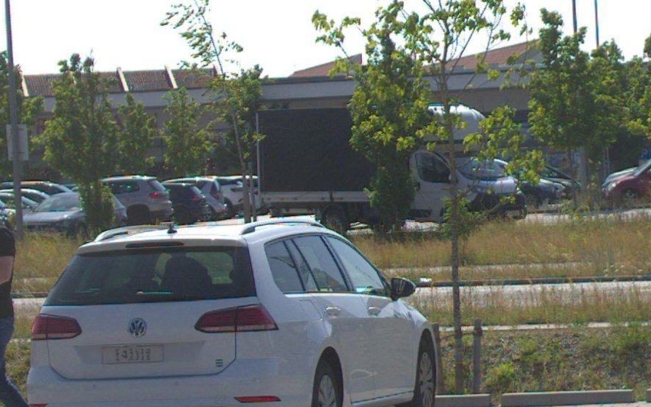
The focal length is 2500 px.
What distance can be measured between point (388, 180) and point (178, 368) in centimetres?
4557

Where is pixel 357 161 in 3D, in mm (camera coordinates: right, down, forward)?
(816, -1057, 63583)

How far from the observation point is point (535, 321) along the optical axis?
27671mm

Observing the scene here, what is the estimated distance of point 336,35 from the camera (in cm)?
2320

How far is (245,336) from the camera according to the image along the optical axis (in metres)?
14.4

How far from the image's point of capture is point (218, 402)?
14.4m

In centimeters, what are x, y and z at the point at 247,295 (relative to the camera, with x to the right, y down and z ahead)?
(-45, 52, 1434)

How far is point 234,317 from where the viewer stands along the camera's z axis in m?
14.5

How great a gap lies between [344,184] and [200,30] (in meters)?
10.0

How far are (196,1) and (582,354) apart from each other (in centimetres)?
2897

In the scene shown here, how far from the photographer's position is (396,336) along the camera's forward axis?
16.3m

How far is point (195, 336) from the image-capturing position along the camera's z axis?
14470mm

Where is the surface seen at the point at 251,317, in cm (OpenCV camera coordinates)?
(-42, 65, 1443)

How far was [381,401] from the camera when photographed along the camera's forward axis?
15977mm

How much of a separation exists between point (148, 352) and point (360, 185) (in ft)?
161

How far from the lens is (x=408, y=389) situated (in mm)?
16723

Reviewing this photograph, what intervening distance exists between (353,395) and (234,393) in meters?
1.18
